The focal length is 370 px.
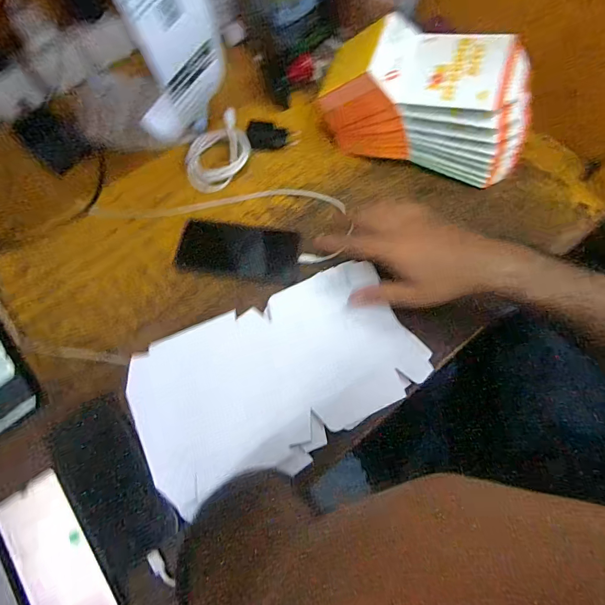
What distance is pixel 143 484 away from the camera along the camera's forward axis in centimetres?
39.2

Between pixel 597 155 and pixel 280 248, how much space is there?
0.442 meters

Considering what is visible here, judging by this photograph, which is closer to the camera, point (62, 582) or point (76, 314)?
point (62, 582)

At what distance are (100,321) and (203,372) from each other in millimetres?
158

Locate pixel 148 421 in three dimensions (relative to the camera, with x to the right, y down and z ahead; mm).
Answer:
(-169, 131, 404)

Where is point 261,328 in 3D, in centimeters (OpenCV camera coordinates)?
(-5.1, 3.2, 45.2)

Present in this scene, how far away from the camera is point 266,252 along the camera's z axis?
0.493 meters

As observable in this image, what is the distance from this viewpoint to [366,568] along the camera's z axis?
36.7 centimetres

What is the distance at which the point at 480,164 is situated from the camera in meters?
0.474

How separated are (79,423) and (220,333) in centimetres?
18.5

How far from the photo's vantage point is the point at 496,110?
0.413m

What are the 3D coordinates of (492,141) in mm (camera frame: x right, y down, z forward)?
(227, -192, 439)

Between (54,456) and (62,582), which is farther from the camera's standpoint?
(54,456)

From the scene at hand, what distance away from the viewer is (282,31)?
0.548 metres

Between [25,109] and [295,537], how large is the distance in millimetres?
706

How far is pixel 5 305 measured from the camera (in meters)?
0.470

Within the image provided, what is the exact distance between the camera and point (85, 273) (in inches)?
19.39

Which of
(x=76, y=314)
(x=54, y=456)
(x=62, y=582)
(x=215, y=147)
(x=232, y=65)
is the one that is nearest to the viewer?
(x=62, y=582)

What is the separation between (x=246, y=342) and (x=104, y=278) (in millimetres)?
217

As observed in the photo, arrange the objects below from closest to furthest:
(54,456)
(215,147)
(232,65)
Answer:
1. (54,456)
2. (215,147)
3. (232,65)

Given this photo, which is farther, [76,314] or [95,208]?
[95,208]

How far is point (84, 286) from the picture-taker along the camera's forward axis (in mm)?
488

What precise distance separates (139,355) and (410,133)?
0.436m
